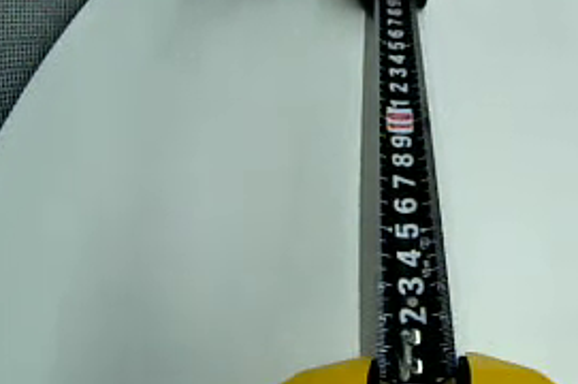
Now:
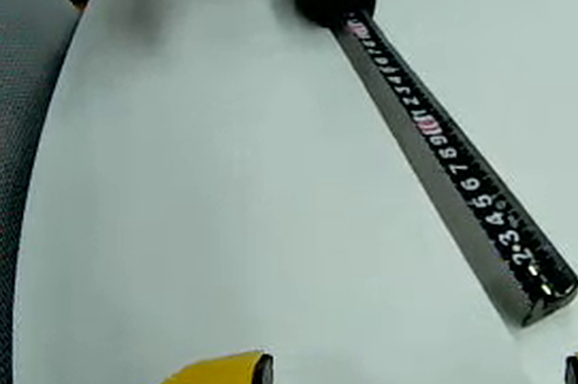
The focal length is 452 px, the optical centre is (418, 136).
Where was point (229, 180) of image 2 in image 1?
[176, 150]
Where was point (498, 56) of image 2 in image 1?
[543, 100]
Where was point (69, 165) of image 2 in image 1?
[61, 80]
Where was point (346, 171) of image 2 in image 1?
[291, 186]
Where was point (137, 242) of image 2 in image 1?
[74, 182]
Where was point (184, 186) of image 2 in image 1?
[136, 141]
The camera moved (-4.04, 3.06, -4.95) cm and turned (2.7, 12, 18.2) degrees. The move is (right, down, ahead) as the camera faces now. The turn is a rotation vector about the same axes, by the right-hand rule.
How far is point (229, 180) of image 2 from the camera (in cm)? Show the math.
Same point in image 1: (176, 150)
Lens distortion: too large to triangulate
Depth by eye: about 19.8 cm
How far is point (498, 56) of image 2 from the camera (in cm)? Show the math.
Same point in image 1: (543, 100)
Lens distortion: small
With the camera's turn undone = (543, 100) rotated by (-2.7, -12, -18.2) degrees = (433, 101)
Shift in x = 433 - 498 = -65 px
Pixels from centre = 433 - 418 = 15 px
Depth = (focal length * move right - pixels from centre * move ahead) / shift = (452 * (-4.04) - 15 * (-4.95)) / (-65) = (-1826.08 - (-74.25)) / (-65) = -1751.83 / (-65) = 27.0 cm
